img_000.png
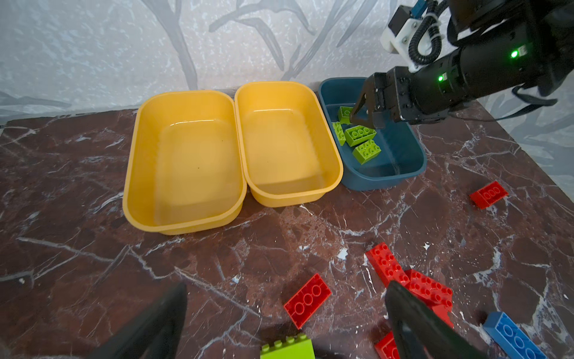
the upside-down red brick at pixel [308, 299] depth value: 28.3 cm
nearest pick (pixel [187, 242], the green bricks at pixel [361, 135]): pixel [187, 242]
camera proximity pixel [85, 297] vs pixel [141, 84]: pixel [85, 297]
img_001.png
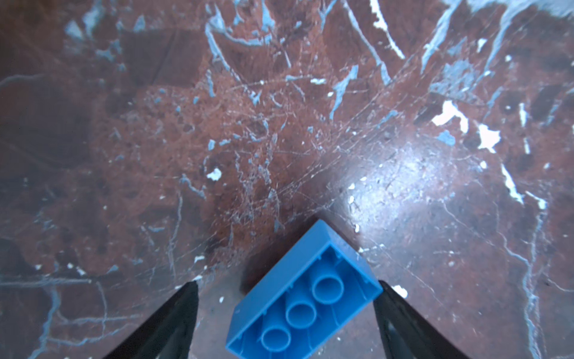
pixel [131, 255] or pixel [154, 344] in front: pixel [154, 344]
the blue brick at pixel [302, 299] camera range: 8.4 cm
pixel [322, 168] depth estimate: 9.4 cm
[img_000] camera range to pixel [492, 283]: 34.1 cm
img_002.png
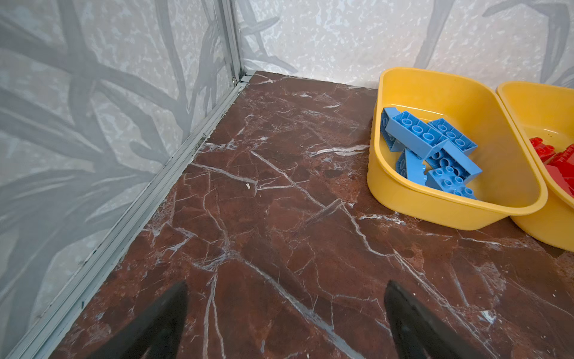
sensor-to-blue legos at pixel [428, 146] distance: 23.7 cm
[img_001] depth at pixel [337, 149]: 9.2 cm
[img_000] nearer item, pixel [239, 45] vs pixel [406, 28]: pixel [406, 28]
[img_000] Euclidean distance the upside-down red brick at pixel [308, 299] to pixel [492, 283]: 32.5 cm
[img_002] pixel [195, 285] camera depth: 20.4 cm
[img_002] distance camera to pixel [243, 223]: 24.4 cm
